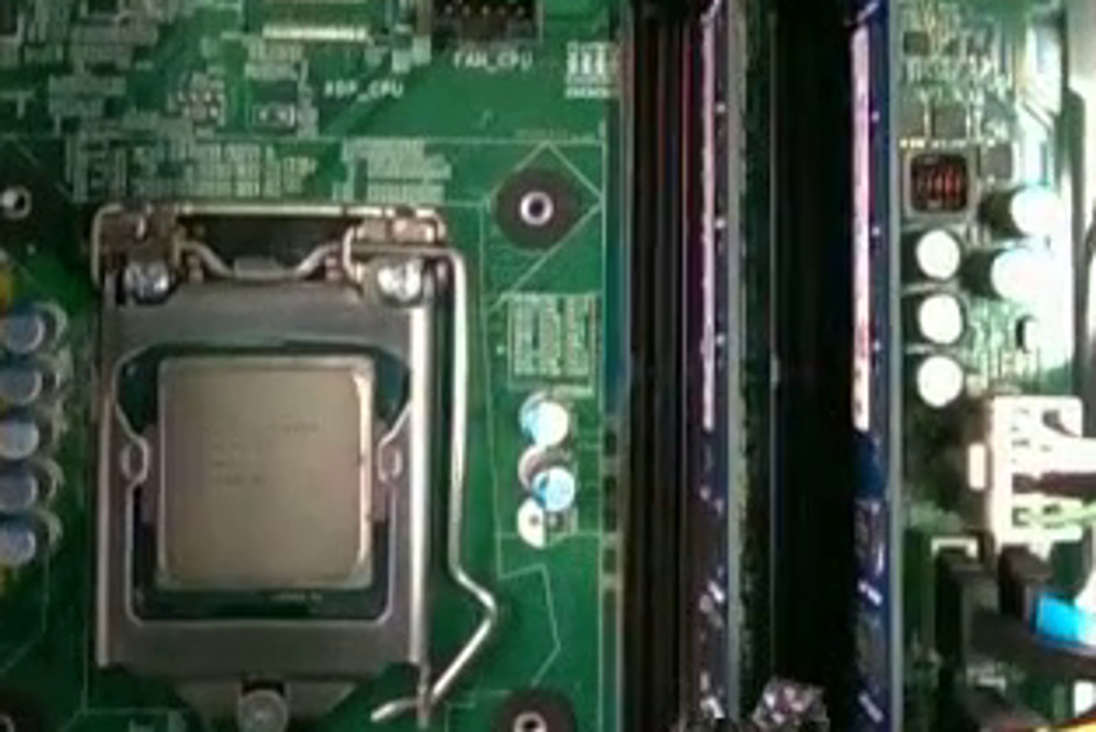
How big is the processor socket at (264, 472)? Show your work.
True span ≈ 3.2 cm
Edges: (264, 358), (264, 590)
Span in the image = 590 - 358 = 232 px
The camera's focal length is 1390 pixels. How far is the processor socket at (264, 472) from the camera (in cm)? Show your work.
Distance = focal length × true span / span in the image = 1390 × 3.2 / 232 = 19.2 cm
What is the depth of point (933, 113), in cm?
20.9
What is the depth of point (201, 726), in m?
0.20
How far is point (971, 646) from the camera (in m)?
0.18
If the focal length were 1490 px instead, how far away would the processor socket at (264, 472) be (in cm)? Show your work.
Distance = focal length × true span / span in the image = 1490 × 3.2 / 232 = 20.6 cm
